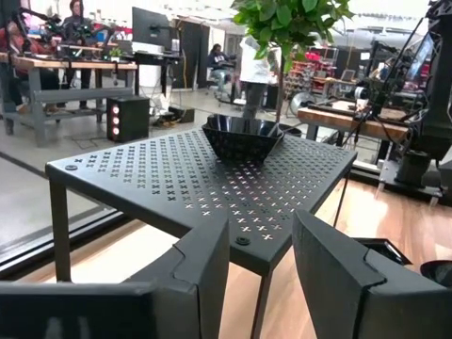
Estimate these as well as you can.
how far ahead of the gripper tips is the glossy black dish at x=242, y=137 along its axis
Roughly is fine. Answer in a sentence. Moving straight along its axis, the tool tip reaches the level of the glossy black dish at x=242, y=137 after 24 centimeters.
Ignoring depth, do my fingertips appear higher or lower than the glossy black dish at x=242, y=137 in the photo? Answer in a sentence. The fingertips are lower in the photo.
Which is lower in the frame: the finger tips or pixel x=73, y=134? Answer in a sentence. In the frame, the finger tips appear lower than pixel x=73, y=134.
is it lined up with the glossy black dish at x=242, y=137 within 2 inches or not yes
